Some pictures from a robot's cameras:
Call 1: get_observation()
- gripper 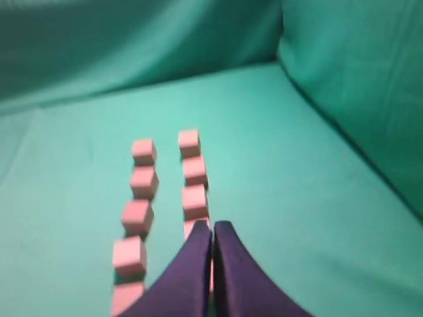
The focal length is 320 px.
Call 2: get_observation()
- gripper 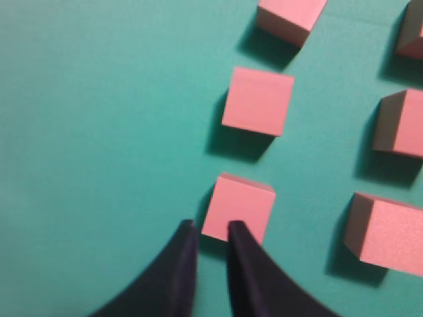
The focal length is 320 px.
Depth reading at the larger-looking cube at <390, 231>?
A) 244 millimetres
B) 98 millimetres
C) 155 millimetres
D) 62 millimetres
C
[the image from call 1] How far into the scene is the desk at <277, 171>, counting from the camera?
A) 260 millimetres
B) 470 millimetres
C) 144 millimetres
B
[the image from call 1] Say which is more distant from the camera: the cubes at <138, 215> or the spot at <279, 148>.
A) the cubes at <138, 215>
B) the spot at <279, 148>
B
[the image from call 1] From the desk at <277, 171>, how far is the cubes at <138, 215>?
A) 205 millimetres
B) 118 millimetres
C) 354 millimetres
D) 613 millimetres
A
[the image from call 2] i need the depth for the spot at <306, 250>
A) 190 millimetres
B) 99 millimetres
A
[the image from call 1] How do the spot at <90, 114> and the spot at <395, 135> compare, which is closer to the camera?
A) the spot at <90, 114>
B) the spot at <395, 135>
B
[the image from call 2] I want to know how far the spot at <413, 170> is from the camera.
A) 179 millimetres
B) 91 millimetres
A
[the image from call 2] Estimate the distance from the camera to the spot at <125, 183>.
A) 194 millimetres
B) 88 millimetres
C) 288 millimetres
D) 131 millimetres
A
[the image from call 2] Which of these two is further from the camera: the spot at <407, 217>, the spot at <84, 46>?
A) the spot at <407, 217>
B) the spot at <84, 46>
B
